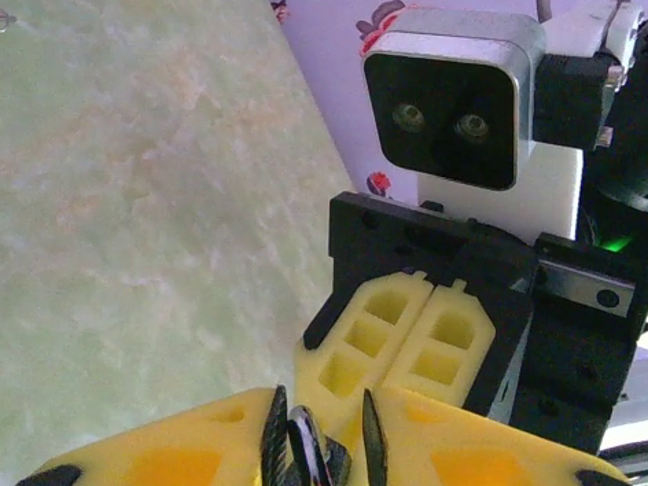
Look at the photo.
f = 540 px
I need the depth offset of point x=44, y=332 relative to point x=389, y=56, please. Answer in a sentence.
The depth offset of point x=44, y=332 relative to point x=389, y=56 is 0.122 metres.

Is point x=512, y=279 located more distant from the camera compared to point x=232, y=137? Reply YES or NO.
NO

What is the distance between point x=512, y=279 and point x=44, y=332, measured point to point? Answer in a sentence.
The segment joining point x=512, y=279 and point x=44, y=332 has a length of 0.222 metres.

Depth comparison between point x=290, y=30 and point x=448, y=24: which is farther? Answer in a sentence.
As for point x=290, y=30 and point x=448, y=24, the farther away is point x=290, y=30.

